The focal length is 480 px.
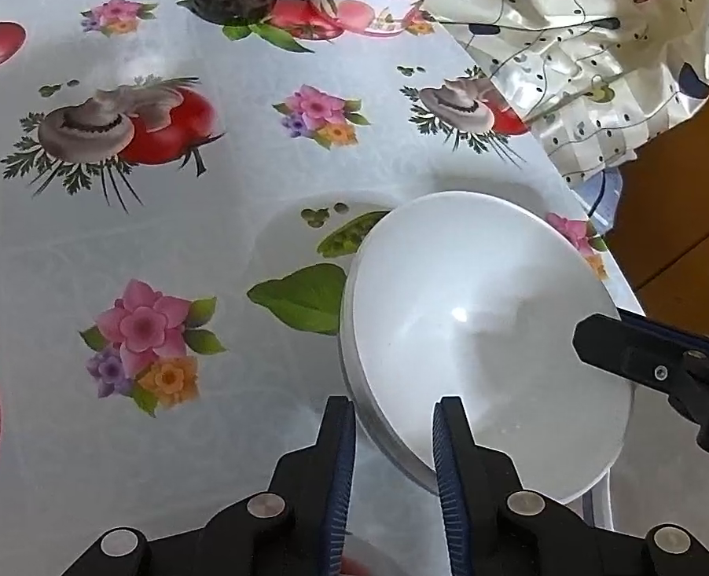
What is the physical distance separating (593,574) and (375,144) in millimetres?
260

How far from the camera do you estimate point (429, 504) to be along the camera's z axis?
184 mm

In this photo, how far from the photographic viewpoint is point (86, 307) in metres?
0.181

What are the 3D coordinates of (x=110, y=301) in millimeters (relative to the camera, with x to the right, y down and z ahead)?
(-103, 5, 185)

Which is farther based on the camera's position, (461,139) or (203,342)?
(461,139)

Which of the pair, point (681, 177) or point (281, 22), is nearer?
point (281, 22)

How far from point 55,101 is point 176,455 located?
0.209 meters

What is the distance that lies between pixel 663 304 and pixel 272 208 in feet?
3.046

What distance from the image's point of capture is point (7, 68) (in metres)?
0.227

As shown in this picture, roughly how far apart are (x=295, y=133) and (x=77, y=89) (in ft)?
0.451

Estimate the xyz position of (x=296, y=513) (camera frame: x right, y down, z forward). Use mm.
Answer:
(-11, 39, 77)

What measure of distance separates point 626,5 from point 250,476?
615mm

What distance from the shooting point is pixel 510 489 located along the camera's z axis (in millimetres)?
80

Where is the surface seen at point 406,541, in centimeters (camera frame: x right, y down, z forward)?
(1.9, 10.1, 17.3)

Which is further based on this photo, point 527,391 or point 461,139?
point 461,139

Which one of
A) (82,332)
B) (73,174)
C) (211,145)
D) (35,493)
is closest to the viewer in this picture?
(35,493)

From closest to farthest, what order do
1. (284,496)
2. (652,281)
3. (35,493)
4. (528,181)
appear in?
(284,496) → (35,493) → (528,181) → (652,281)

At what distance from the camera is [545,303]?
177 millimetres

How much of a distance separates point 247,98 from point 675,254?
2.937ft

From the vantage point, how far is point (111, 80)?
246 millimetres

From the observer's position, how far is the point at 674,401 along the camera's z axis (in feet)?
0.410

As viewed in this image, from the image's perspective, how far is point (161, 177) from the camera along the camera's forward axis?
0.223 metres

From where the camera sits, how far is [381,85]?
31.5 cm
